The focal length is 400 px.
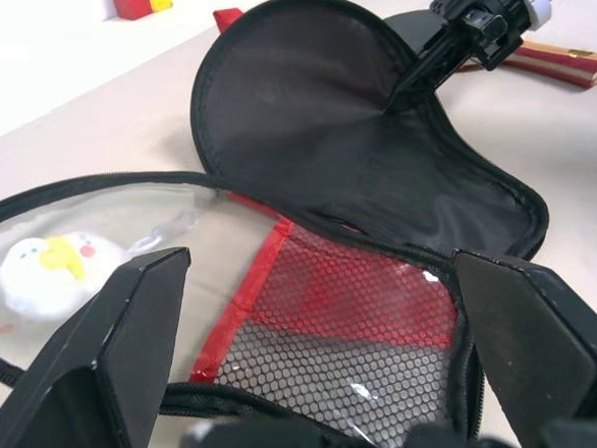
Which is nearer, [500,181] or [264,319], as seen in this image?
[264,319]

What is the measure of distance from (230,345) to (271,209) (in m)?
0.11

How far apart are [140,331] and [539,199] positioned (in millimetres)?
268

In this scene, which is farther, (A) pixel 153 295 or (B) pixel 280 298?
(B) pixel 280 298

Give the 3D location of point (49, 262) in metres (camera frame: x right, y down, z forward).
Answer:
(-0.138, 0.021, 0.217)

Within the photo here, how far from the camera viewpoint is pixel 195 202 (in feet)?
0.91

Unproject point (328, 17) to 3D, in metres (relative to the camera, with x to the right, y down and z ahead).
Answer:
(0.023, -0.156, 0.304)

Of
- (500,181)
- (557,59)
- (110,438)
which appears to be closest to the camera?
(110,438)

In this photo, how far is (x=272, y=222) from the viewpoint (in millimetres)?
263

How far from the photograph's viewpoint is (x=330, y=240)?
228mm

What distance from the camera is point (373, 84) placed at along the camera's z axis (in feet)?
1.08

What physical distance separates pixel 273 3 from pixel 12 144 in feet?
0.85

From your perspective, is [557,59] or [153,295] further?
[557,59]

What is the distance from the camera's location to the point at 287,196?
0.881 ft

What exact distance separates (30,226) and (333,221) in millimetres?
202

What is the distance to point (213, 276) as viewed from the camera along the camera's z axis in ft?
0.78

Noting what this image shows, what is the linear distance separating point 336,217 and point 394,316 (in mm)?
74

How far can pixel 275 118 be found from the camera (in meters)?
0.31

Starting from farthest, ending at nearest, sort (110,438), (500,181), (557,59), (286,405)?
1. (557,59)
2. (500,181)
3. (286,405)
4. (110,438)

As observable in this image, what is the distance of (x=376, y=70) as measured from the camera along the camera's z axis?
324 mm

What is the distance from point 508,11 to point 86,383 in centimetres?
30.2

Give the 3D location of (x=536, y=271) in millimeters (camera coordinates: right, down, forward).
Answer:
(45, 9, 77)

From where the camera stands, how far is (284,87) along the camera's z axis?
0.32 metres
